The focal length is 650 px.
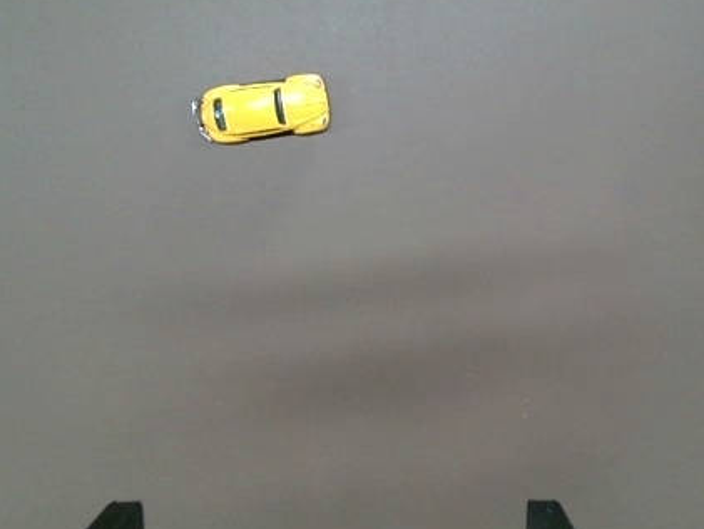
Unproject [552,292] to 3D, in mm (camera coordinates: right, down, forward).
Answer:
(184, 25, 588)

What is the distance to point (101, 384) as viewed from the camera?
2.025 ft

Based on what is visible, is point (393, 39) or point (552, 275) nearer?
point (393, 39)

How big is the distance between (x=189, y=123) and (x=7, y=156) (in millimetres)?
162

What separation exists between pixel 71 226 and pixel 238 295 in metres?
0.159

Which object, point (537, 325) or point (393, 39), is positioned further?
point (537, 325)

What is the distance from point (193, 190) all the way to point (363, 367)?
22.3 cm

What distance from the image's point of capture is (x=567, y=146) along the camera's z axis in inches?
21.95

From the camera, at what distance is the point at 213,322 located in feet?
1.973

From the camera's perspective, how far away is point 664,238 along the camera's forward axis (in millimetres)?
575

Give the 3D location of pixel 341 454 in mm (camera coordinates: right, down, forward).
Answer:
(-9, 184, 630)

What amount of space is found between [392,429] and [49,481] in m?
0.339

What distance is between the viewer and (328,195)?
22.54 inches

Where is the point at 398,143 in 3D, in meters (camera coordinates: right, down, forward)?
(0.041, -0.105, 0.561)

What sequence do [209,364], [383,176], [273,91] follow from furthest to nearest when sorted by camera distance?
[209,364] → [383,176] → [273,91]

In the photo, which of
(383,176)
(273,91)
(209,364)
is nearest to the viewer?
(273,91)

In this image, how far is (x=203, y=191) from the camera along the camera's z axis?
57.4 cm

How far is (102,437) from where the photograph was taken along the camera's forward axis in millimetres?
630

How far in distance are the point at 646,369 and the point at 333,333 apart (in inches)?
11.76

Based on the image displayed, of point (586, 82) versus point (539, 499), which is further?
point (539, 499)

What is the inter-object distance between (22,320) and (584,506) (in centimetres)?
56.9

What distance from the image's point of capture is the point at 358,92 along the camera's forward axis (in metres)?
0.552

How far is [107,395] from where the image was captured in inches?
24.41
